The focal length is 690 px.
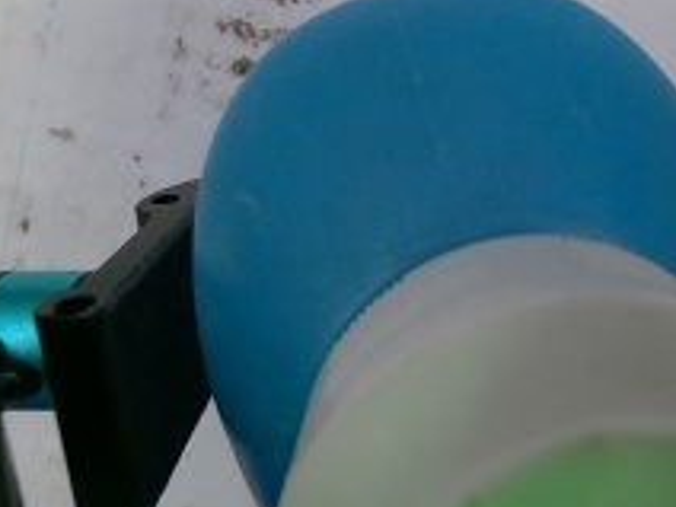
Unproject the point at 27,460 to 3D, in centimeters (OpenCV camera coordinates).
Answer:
(-10.3, 6.9, 25.5)

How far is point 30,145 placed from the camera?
22.7cm

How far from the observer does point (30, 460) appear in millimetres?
255

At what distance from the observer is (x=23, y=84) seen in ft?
0.729

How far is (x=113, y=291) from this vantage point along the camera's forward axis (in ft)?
0.252

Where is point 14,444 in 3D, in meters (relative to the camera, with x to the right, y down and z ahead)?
(-0.106, 0.063, 0.254)

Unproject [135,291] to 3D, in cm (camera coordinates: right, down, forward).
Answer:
(-2.2, 0.4, 8.0)

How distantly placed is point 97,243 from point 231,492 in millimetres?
97

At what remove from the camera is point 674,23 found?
0.203 metres

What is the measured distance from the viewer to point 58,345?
0.074 meters

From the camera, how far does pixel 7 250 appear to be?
0.236 m

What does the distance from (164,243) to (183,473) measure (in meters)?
0.183

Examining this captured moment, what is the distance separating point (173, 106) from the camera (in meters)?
0.221

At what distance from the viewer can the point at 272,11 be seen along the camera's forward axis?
0.211 meters
